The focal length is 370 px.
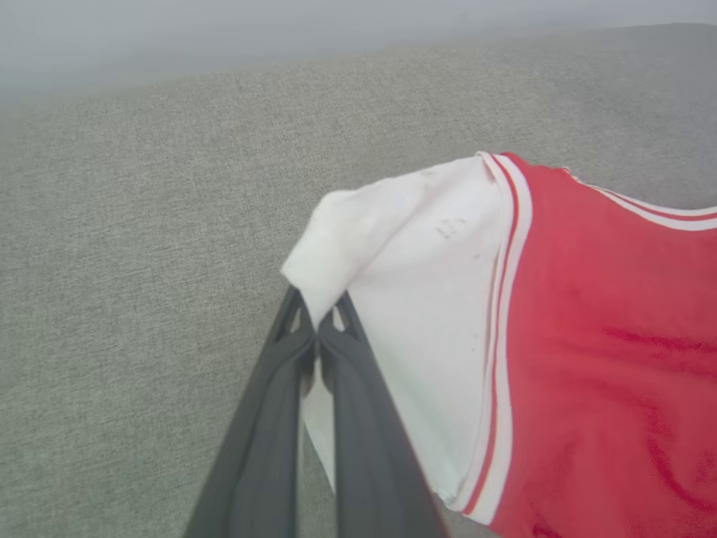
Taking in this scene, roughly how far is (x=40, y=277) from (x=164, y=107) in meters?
0.134

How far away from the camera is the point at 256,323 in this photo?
183 millimetres

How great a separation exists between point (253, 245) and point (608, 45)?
0.386 meters

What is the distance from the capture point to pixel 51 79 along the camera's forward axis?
354 mm

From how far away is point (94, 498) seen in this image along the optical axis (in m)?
0.145

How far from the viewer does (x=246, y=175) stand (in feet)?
0.717

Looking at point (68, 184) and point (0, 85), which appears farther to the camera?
point (0, 85)

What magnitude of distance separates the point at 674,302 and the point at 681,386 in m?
0.048

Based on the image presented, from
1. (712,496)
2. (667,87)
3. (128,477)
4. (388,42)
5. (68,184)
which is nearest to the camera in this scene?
(128,477)

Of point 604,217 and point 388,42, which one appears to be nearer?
point 604,217

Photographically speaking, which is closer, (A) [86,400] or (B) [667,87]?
(A) [86,400]

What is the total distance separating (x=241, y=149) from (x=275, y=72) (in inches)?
3.22

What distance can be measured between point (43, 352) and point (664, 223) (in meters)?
0.364

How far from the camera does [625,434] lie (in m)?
0.177

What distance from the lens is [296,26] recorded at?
1.318 ft

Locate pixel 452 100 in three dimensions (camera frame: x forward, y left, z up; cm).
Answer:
(27.3, -7.0, 12.6)

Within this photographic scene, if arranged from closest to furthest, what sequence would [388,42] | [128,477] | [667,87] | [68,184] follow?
[128,477], [68,184], [667,87], [388,42]

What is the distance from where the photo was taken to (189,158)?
0.218 metres

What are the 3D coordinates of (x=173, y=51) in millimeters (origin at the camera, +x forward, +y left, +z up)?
(377, 204, 240)

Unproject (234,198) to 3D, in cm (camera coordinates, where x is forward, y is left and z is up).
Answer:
(21.1, 7.4, 4.2)

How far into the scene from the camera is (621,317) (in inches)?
7.96

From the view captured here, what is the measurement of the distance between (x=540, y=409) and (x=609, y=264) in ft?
0.322

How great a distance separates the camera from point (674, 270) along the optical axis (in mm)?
223
